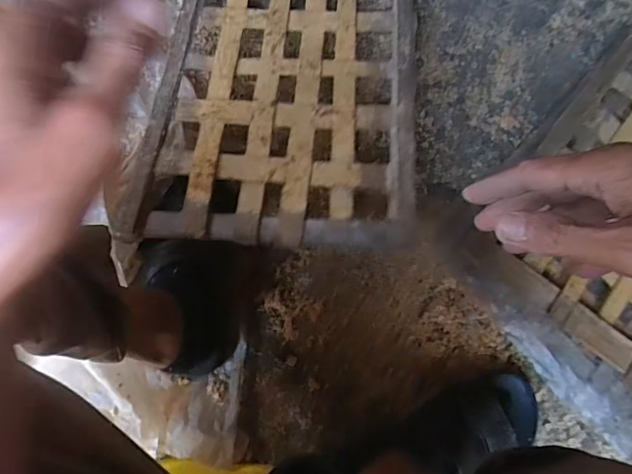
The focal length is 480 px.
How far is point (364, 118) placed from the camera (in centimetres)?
61.7

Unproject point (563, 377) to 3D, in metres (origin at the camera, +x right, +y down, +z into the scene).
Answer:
(0.308, 0.177, 0.679)

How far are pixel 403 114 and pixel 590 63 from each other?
361 millimetres

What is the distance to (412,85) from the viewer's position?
61.4 cm

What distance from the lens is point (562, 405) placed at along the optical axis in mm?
680

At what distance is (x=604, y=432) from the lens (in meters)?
0.677

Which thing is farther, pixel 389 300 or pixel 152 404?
pixel 389 300

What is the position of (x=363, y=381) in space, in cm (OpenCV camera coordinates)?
(5.8, 18.8, 66.1)

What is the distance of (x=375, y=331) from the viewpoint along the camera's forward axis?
67.1 centimetres

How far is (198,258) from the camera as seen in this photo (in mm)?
583

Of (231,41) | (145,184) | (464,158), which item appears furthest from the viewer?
(464,158)

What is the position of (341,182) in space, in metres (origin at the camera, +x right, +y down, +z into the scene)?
(0.026, -0.064, 0.568)

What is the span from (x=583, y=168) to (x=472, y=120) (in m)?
0.483

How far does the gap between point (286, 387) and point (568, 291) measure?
386mm

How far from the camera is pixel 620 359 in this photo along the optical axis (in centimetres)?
67.6

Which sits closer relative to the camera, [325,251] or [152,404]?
[152,404]

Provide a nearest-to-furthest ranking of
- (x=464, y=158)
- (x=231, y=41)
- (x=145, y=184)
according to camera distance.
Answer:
(x=145, y=184)
(x=231, y=41)
(x=464, y=158)

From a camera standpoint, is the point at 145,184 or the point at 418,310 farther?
the point at 418,310

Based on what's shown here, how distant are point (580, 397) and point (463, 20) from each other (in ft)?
1.778

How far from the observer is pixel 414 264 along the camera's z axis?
680mm

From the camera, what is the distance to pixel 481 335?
681 millimetres

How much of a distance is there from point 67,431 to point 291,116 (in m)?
0.422

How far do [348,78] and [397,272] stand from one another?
266 millimetres
